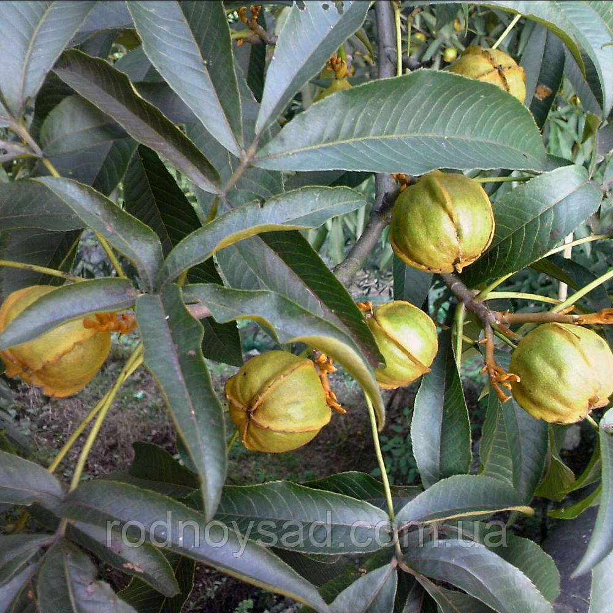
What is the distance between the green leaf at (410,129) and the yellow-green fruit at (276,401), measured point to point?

132 millimetres

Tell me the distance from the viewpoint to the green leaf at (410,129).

379 millimetres

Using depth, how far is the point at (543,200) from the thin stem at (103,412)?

224 millimetres

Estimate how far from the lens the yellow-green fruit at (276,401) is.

387 millimetres

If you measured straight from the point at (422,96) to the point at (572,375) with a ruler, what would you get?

137 millimetres

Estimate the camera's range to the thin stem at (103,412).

384 millimetres

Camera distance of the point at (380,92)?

374 millimetres

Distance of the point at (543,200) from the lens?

415 millimetres

